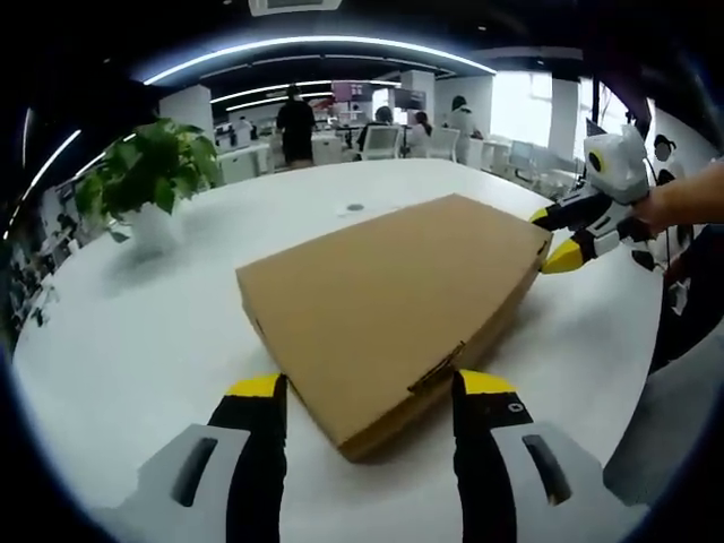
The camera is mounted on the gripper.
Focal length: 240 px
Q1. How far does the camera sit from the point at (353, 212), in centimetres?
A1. 49.8 cm

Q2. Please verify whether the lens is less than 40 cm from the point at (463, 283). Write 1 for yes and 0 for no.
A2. 1

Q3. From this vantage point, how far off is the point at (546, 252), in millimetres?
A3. 214 mm

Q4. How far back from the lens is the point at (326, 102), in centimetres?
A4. 502.0 cm

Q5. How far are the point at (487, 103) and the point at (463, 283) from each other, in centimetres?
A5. 618.3 cm

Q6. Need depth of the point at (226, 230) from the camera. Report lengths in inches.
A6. 18.0 in

